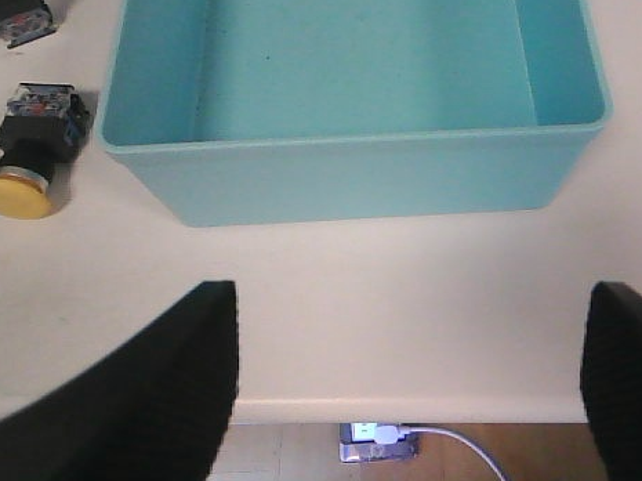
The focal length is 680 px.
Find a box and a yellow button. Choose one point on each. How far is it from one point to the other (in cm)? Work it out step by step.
Box: at (355, 38), depth ~ 46.2 cm
Yellow button: at (15, 196), depth ~ 38.3 cm
Difference in the image plane ~ 21.0 cm
Depth difference = 46.2 - 38.3 = 7.9 cm
Distance = sqrt(difference in the image plane**2 + depth difference**2) = sqrt(21.0**2 + 7.9**2) = 22.4 cm
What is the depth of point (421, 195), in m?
0.375
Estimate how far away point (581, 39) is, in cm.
34.2
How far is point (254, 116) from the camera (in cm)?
43.1
